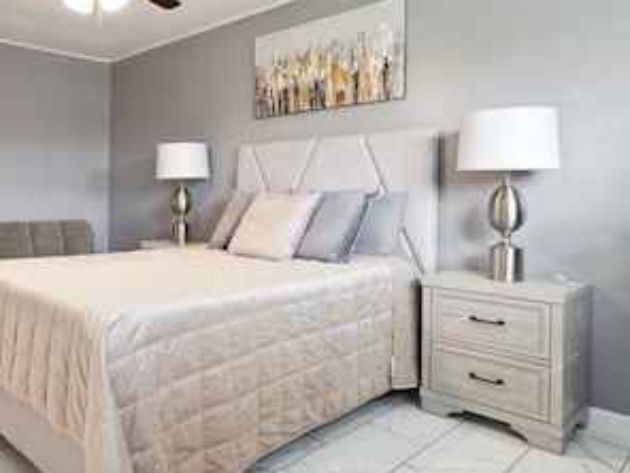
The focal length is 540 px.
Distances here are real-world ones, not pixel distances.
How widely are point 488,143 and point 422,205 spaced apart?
23.8 inches

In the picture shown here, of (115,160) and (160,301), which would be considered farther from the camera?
(115,160)

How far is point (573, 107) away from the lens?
2.75 m

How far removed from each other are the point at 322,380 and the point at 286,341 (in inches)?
12.4

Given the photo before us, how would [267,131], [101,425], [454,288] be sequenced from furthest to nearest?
1. [267,131]
2. [454,288]
3. [101,425]

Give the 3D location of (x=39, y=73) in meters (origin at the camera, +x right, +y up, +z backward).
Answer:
(-2.60, 1.53, -4.60)

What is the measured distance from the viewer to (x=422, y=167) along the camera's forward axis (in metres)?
3.11

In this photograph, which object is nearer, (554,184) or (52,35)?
(554,184)

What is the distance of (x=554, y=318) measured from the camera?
2440 mm

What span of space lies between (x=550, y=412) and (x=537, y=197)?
100 centimetres

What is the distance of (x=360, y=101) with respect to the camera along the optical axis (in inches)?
135

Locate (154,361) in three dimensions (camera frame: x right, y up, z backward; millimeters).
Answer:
(-487, -365, -1574)

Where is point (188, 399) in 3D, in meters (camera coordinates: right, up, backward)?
(-0.41, -0.51, -1.70)

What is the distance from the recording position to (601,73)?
267 cm

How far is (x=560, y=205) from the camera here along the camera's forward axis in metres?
2.81

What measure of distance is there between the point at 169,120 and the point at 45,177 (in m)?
1.35

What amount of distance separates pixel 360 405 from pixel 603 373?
3.58 ft

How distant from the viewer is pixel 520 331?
252cm

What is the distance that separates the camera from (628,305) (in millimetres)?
2699

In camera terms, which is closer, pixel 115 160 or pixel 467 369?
pixel 467 369

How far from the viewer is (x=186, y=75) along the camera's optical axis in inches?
175

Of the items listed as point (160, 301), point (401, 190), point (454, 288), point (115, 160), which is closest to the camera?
point (160, 301)

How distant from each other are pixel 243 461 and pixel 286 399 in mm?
289
